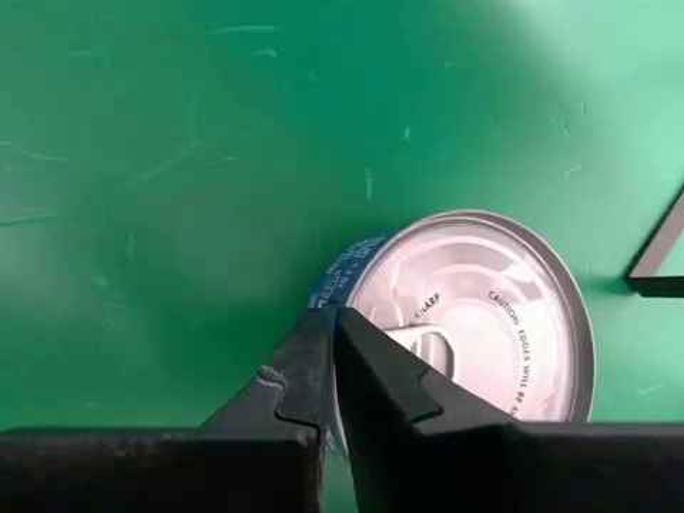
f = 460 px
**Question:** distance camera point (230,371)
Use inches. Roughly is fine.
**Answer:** 5 in

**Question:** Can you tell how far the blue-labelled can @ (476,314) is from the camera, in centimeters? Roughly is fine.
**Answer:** 14 cm

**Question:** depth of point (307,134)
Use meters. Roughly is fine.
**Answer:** 0.15 m

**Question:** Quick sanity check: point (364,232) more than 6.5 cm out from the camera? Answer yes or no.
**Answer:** yes

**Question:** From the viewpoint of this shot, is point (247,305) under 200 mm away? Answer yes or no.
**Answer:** yes

